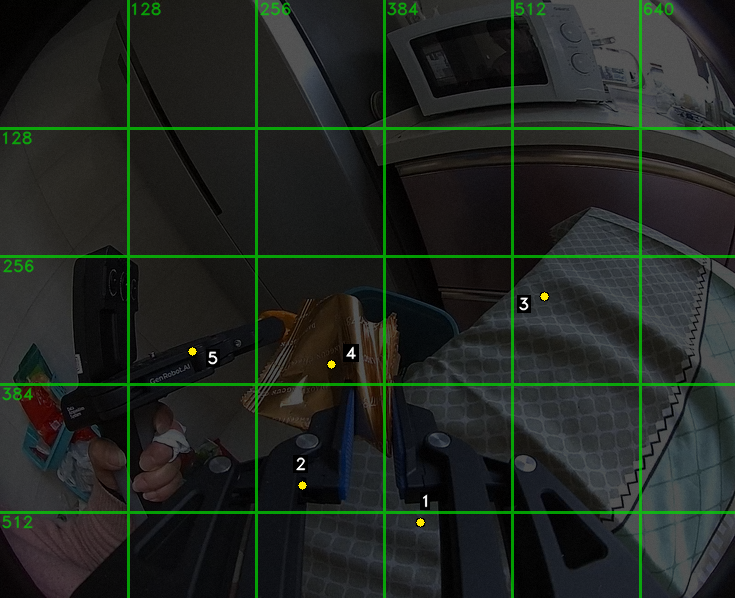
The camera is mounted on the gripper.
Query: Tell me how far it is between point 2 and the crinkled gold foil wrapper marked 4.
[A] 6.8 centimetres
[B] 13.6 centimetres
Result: [A] 6.8 centimetres
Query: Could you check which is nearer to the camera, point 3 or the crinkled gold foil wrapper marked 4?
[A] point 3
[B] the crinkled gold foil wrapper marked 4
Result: [B] the crinkled gold foil wrapper marked 4
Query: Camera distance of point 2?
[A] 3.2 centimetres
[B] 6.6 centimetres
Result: [B] 6.6 centimetres
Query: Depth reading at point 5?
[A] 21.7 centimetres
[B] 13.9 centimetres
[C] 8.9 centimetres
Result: [B] 13.9 centimetres
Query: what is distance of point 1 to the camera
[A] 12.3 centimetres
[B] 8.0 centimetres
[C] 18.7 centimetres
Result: [A] 12.3 centimetres
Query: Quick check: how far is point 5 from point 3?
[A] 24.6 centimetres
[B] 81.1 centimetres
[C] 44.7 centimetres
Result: [A] 24.6 centimetres
